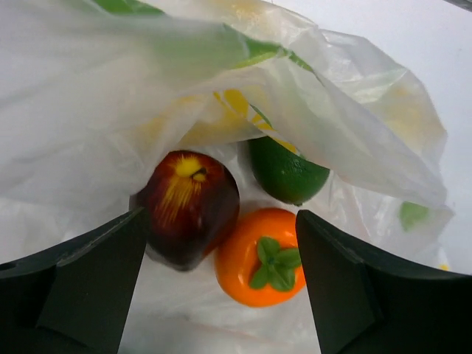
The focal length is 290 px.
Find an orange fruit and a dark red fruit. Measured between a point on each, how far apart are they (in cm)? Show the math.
Orange fruit: pixel (262, 257), depth ~ 21.9 cm
Dark red fruit: pixel (190, 206), depth ~ 16.9 cm
Gap across the image ~ 6.4 cm
Depth gap = 21.9 - 16.9 = 5.0 cm
Distance = sqrt(gap across the image**2 + depth gap**2) = sqrt(6.4**2 + 5.0**2) = 8.1 cm
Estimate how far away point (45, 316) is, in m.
0.069
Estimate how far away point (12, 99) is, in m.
0.200
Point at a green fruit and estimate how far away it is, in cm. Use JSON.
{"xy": [287, 171], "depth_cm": 21.4}
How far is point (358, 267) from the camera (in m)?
0.078
